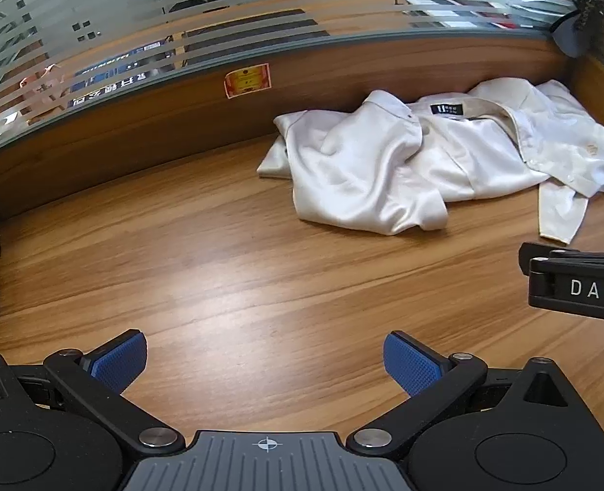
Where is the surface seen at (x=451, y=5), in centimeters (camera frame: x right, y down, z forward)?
(22.6, -34.4, 41.6)

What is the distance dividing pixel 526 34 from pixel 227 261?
594mm

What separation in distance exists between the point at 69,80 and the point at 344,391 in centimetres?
46.5

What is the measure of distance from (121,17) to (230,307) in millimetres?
351

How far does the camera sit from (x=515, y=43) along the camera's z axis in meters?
0.46

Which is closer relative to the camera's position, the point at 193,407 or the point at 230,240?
the point at 193,407

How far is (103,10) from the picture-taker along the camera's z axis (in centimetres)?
30.2

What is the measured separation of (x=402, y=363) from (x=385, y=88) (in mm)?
460

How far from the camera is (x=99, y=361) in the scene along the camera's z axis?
0.282 ft

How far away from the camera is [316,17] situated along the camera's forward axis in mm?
397

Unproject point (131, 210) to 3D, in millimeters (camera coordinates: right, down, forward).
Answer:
(-212, -43, 422)

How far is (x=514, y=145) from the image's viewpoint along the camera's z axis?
0.44m

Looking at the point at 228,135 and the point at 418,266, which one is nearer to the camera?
the point at 418,266

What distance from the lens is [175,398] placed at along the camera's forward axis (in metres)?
0.31

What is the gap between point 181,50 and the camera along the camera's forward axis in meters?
0.38

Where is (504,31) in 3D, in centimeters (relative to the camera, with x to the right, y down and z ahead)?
(33.3, -33.6, 44.5)

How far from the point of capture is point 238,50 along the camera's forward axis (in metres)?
0.39

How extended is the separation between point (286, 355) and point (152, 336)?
13.8 centimetres

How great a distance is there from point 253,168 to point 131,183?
0.545ft

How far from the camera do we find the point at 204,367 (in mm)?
327

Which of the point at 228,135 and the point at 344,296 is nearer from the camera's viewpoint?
the point at 344,296
